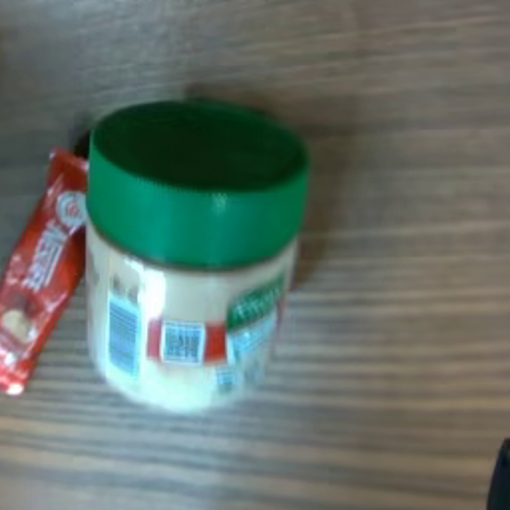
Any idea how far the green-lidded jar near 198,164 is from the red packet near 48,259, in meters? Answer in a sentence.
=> The real-world distance between the green-lidded jar near 198,164 and the red packet near 48,259 is approximately 0.111 meters.
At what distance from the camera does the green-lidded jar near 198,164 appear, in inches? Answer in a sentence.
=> The range from the camera to the green-lidded jar near 198,164 is 6.9 inches.
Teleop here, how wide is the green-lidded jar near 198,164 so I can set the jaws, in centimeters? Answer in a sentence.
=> The true width of the green-lidded jar near 198,164 is 6.1 centimeters.
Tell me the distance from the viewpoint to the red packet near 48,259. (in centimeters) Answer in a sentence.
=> Along the camera's viewing axis, the red packet near 48,259 is 26.5 centimeters out.
